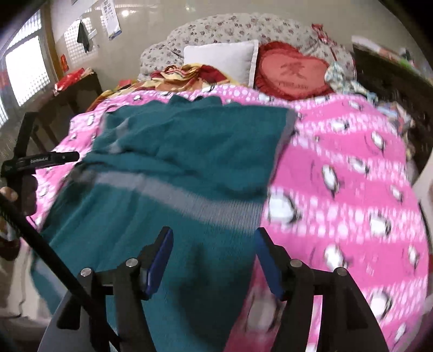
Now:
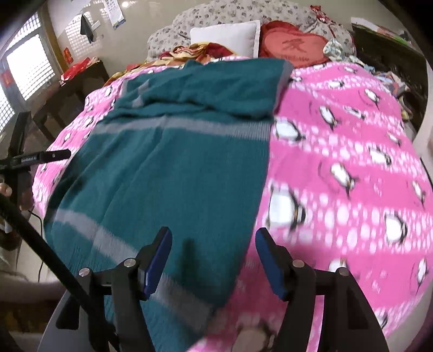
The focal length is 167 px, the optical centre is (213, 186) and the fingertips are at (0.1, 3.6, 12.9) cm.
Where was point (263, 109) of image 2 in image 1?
[255, 184]
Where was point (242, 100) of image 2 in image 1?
[232, 169]
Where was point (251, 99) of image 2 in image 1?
[243, 167]
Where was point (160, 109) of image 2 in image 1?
[139, 162]
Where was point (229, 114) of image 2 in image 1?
[214, 185]
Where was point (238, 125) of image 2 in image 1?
[224, 206]
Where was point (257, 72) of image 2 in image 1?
[252, 126]
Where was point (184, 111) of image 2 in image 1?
[163, 172]
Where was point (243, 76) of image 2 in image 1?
[235, 132]
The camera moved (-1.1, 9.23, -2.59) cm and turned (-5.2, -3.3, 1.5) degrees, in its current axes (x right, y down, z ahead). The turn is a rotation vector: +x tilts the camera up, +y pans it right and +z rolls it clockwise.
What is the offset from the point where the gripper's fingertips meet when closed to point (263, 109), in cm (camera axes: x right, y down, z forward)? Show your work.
Match in image 1: (255, 184)
Lens distortion: too large to triangulate
Estimated depth ~ 22.3 cm
Right of the camera ~ 7.5 cm
Down from the camera ~ -11.6 cm
From the fingertips = (right, down, depth) - fingertips = (7.5, -11.6, 22.3) - (0.1, 3.6, 12.9) = (7.4, -15.2, 9.4) cm
Is that point where the fingertips would close? no
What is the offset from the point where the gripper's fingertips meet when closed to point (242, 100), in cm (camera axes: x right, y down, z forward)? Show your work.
Match in image 1: (232, 169)
Lens distortion: too large to triangulate
Estimated depth ~ 23.6 cm
Right of the camera ~ 4.7 cm
Down from the camera ~ -13.6 cm
From the fingertips = (right, down, depth) - fingertips = (4.7, -13.6, 23.6) - (0.1, 3.6, 12.9) = (4.6, -17.2, 10.7) cm
Is that point where the fingertips would close? no
